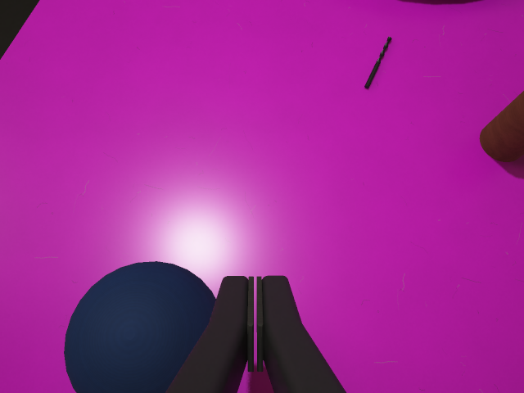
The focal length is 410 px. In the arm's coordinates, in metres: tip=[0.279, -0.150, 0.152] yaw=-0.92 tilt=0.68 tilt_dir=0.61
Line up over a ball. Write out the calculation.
Ball: pixel (136, 328)
Spot straight below the gripper: (248, 320)
Gap right in the picture ~ -0.042 m
Gap up in the picture ~ -0.008 m
Picture right, in the arm's axes = (cos(yaw), sin(yaw)) = (cos(-0.92), sin(-0.92)) = (0.606, -0.796)
Picture up, in the arm's axes = (-sin(yaw), cos(yaw)) = (0.796, 0.606)
Move = gap right * picture right + gap up * picture up = -0.042 * (0.606, -0.796) + (-0.008) * (0.796, 0.606) = (-0.032, 0.029) m
Target = tip + move = (0.279, -0.150) + (-0.032, 0.029) = (0.247, -0.121) m
Length of the move = sqrt((-0.032)**2 + 0.029**2) = 0.043 m
Lined up already (within 0.02 m)? 0.043 >= 0.02, so no
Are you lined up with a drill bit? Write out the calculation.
Drill bit: pixel (377, 64)
Spot straight below the gripper: (248, 320)
Gap right in the picture ~ 0.087 m
Gap up in the picture ~ 0.167 m
Picture right, in the arm's axes = (cos(yaw), sin(yaw)) = (cos(-0.92), sin(-0.92)) = (0.606, -0.796)
Picture up, in the arm's axes = (-sin(yaw), cos(yaw)) = (0.796, 0.606)
Move = gap right * picture right + gap up * picture up = 0.087 * (0.606, -0.796) + 0.167 * (0.796, 0.606) = (0.186, 0.032) m
Target = tip + move = (0.279, -0.150) + (0.186, 0.032) = (0.465, -0.118) m
Length of the move = sqrt(0.186**2 + 0.032**2) = 0.189 m
Lined up (within 0.02 m)? 0.189 >= 0.02, so no
